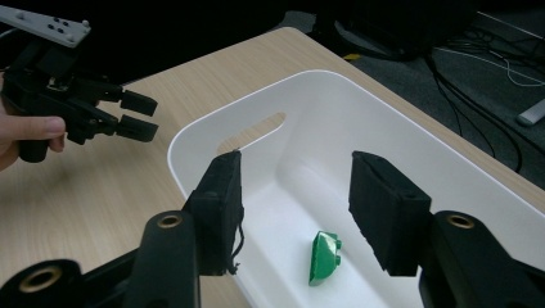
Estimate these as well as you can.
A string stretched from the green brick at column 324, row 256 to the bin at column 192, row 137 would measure 17.1 centimeters.
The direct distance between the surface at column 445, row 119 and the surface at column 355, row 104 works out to 135.3 centimeters.
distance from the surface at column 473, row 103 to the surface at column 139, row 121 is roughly 167.8 centimeters
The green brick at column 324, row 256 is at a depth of 27.6 centimeters.
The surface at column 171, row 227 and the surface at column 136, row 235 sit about 29.4 centimeters from each other.
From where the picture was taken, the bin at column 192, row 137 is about 22.7 centimeters away.
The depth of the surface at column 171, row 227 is 6.4 centimeters.
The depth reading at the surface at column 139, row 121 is 30.9 centimeters.
